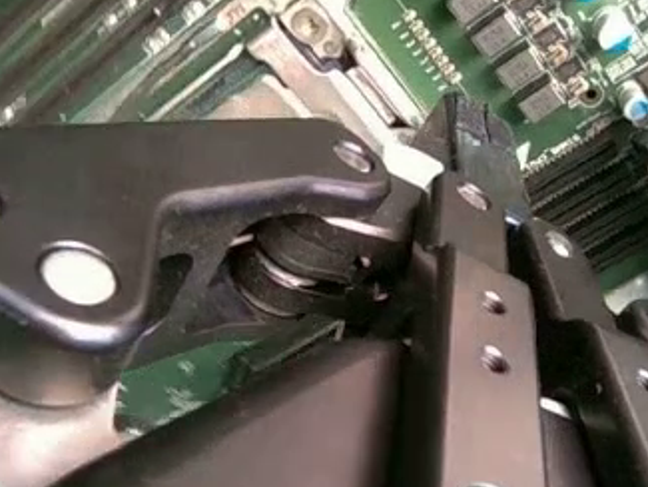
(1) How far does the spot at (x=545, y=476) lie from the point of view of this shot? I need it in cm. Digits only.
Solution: 7.3
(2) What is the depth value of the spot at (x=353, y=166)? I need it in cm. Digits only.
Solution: 11.7
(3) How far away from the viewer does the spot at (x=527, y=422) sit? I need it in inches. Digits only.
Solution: 3.1
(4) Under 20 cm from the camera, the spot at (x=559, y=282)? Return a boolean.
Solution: True
